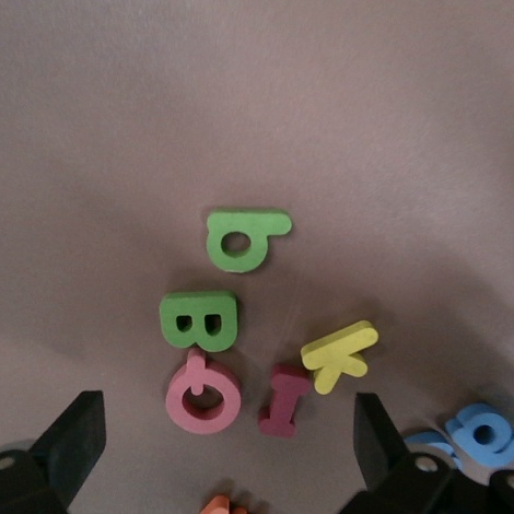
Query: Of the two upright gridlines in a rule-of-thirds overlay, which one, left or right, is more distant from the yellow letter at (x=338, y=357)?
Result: Left.
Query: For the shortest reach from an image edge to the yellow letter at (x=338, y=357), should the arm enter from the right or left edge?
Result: Right.
